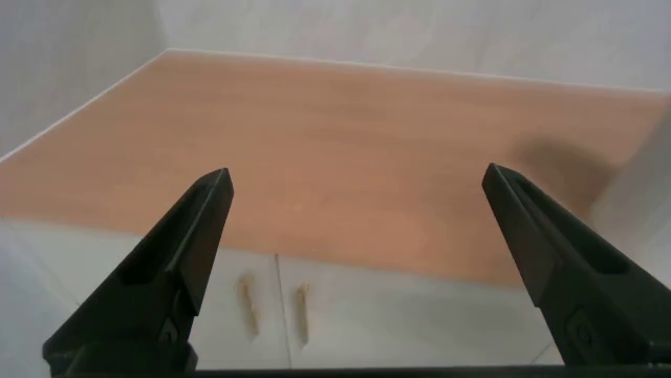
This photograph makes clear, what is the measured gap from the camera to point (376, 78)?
760mm

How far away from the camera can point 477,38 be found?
743mm

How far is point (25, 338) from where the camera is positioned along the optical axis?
1.825ft

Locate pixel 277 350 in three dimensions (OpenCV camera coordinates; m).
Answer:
(-0.105, 0.295, 0.630)

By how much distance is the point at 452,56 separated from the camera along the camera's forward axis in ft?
2.545

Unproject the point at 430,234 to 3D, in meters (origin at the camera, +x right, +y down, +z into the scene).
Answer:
(0.115, 0.051, 0.402)

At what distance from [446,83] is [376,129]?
288 millimetres

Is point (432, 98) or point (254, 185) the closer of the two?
point (254, 185)

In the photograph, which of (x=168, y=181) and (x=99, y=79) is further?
(x=99, y=79)

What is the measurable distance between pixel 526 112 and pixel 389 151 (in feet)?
1.127

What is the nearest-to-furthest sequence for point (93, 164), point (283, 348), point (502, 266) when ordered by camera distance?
point (502, 266) → point (93, 164) → point (283, 348)

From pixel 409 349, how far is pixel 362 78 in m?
0.551

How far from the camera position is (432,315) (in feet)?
1.494

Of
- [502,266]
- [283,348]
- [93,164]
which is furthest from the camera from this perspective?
[283,348]

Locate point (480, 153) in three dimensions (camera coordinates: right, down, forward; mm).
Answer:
(236, -60, 542)

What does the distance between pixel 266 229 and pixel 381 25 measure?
573mm

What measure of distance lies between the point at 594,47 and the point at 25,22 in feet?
3.443

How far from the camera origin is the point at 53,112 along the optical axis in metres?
0.558

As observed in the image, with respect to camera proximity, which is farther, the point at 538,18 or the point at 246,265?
the point at 538,18

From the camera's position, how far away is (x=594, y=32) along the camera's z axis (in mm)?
705

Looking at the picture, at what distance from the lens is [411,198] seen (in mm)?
448

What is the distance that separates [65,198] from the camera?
0.420 m

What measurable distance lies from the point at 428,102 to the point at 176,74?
53.1 centimetres
